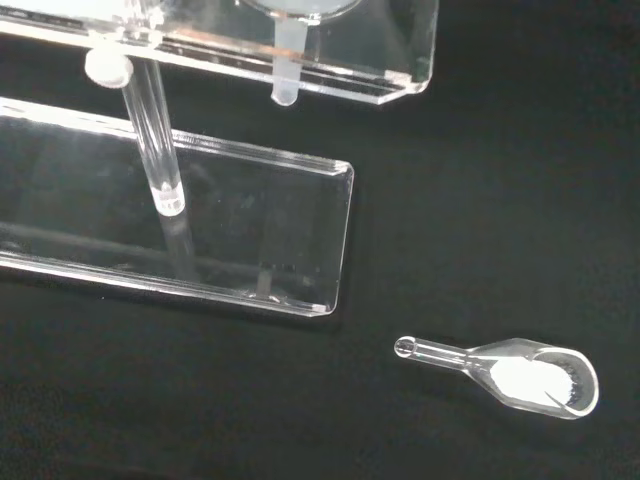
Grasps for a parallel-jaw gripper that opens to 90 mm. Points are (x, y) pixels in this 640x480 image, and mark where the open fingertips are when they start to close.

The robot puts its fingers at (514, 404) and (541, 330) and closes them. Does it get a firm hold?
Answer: Yes

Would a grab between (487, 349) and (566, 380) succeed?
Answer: No

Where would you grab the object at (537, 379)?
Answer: [[521, 406], [533, 327]]

